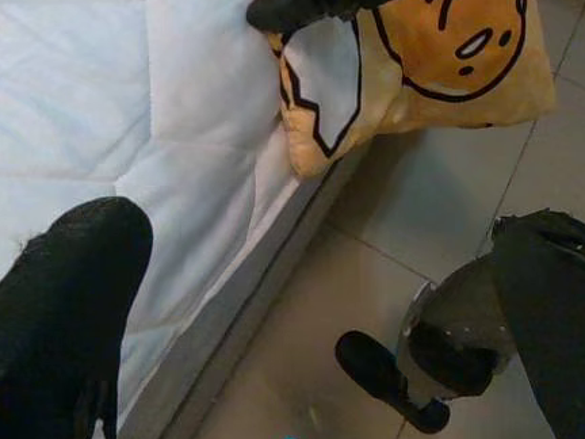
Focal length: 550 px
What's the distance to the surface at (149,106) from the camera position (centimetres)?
30.2 cm

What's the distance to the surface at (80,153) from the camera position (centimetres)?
28.2 cm

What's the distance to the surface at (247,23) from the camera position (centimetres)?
33.1 cm

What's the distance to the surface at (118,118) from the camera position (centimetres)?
29.4 cm

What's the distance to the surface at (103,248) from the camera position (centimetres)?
8.1 cm

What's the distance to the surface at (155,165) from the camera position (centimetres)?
30.0 cm

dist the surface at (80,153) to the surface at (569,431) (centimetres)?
25.8 cm

